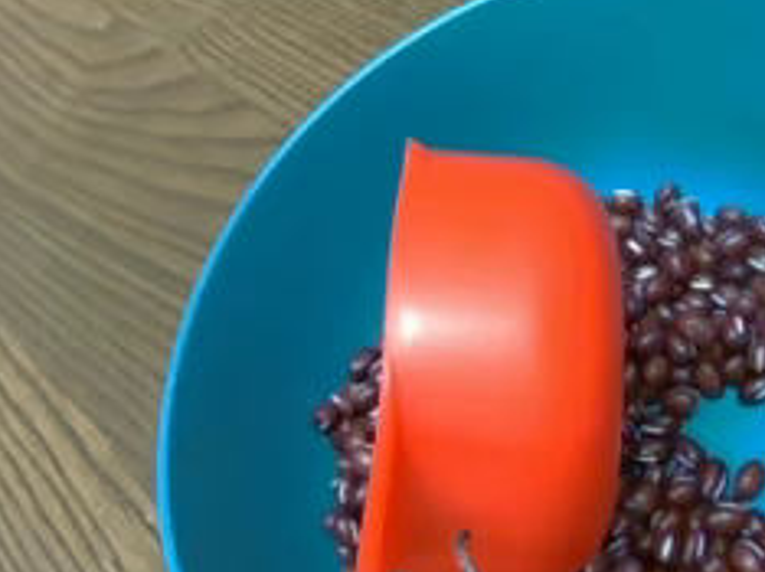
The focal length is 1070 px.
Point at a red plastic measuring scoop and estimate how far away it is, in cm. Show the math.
Pixel: (501, 302)
Endpoints: (382, 390), (619, 415)
Size in the image = √((619 - 382)² + (415 - 390)²) = 238 px
True size ≈ 3.0 cm
Depth = focal length × true size / size in the image = 1070 × 3.0 / 238 = 13.5 cm
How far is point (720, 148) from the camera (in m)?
0.236
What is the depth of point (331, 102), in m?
0.223
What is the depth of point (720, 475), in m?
0.212
